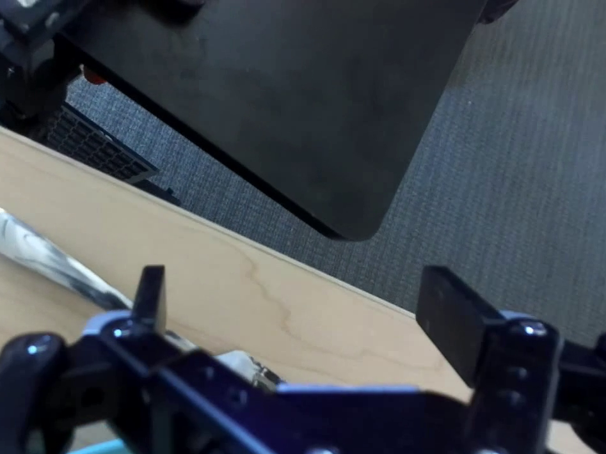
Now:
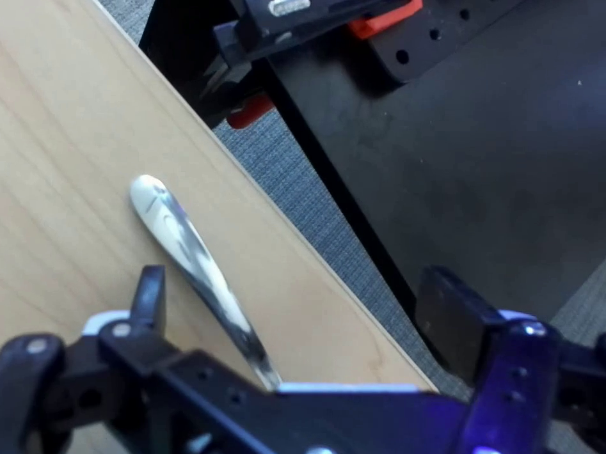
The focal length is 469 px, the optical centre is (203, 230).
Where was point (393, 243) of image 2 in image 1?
[247, 156]
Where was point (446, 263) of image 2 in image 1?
[302, 153]
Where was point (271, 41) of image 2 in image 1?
[41, 28]
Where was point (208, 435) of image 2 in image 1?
on the gripper
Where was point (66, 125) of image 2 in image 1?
out of view
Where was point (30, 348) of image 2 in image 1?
on the gripper
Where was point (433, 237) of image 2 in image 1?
[282, 135]
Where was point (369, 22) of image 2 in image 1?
out of view
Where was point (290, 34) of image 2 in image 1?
[56, 13]
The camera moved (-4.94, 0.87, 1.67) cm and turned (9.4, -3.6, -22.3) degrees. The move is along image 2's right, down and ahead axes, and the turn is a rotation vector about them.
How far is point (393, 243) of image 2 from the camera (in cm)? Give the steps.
Same point in image 1: (247, 156)
Lens distortion: small
Without the rotation = (247, 156) rotated by (-9.4, 3.6, 22.3) degrees = (286, 259)
Shift in x = 286 - 393 = -107 px
Pixels from centre = 286 - 203 = 83 px
Depth = (focal length * move right - pixels from centre * move ahead) / shift = (469 * (-4.94) - 83 * 1.67) / (-107) = (-2316.86 - 138.61) / (-107) = -2455.47 / (-107) = 22.9 cm
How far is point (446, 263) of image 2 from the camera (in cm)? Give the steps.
Same point in image 1: (302, 153)
Lens distortion: small
Without the rotation = (302, 153) rotated by (-9.4, 3.6, 22.3) degrees = (339, 277)
Shift in x = 339 - 446 = -107 px
Pixels from centre = 339 - 203 = 136 px
Depth = (focal length * move right - pixels from centre * move ahead) / shift = (469 * (-4.94) - 136 * 1.67) / (-107) = (-2316.86 - 227.12) / (-107) = -2543.98 / (-107) = 23.8 cm
